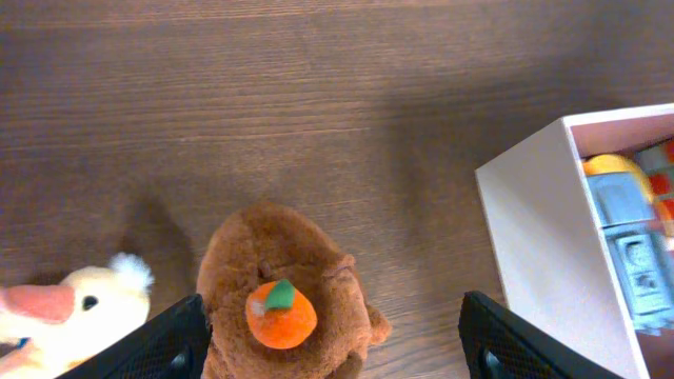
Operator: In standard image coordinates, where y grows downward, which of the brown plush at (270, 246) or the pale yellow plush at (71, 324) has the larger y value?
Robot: the pale yellow plush
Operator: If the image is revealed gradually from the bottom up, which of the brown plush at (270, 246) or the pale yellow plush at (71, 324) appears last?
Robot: the brown plush
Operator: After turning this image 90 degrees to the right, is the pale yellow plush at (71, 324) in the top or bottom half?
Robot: top
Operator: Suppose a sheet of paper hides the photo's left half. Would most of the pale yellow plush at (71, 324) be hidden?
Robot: yes
